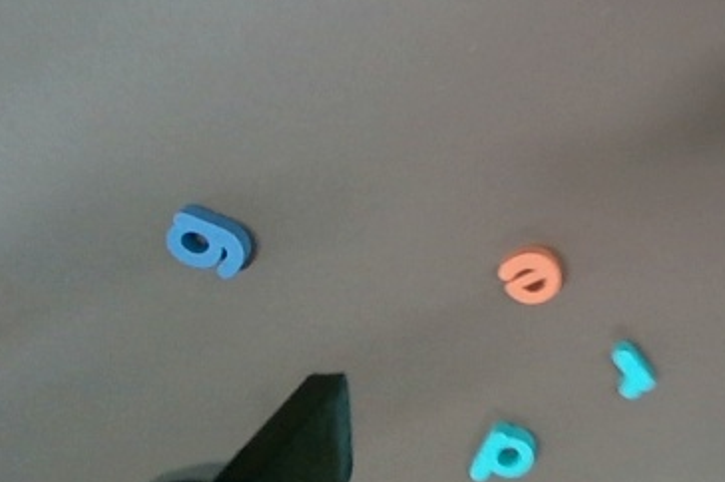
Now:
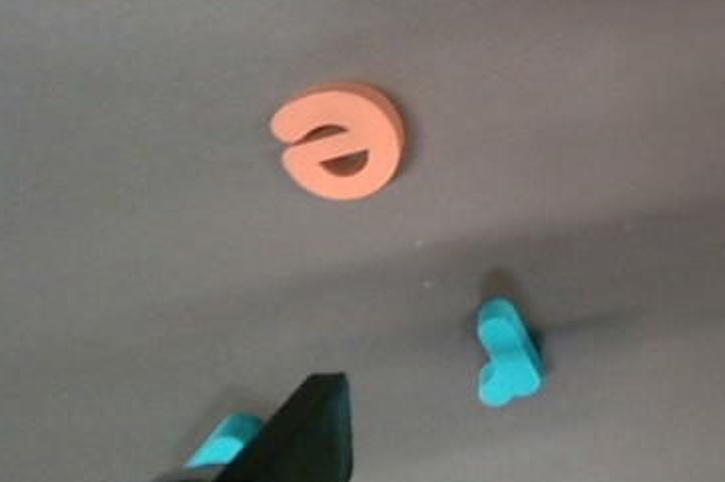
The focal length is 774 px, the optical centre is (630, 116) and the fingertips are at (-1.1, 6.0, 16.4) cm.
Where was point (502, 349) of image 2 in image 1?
[629, 366]
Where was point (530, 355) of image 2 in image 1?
[645, 368]
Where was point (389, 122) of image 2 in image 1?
[553, 263]
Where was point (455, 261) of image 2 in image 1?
[596, 324]
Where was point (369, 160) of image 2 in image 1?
[546, 282]
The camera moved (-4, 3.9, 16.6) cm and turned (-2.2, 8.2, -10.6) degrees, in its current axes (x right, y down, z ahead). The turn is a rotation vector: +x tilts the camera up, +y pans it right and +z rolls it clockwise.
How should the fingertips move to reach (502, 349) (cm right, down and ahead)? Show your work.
Match in image 1: (629, 366)
Lens distortion: small
With the camera's turn undone = (629, 366) rotated by (2.2, -8.2, 10.6) degrees = (475, 322)
Shift in x = 475 − 502 = -27 px
Pixels from centre = 475 − 630 = -155 px
Depth = (focal length × move right − pixels from centre × move ahead) ÷ shift = (774 × (-4) − (-155) × 16.6) ÷ (-27) = (-3096 − (-2573)) ÷ (-27) = -523 ÷ (-27) = 19.4 cm
Right of the camera = (x − centre x) × depth ÷ focal length = (502 − 630) × 19.4 ÷ 774 = -3.2 cm
Down from the camera = (y − centre y) × depth ÷ focal length = (349 − 116) × 19.4 ÷ 774 = 5.8 cm
From the fingertips = (right, down, depth) − fingertips = (-3.2, 5.8, 19.4) − (-1.1, 6.0, 16.4) = (-2.1, -0.2, 3.0) cm
Would the fingertips close on that exact spot? no
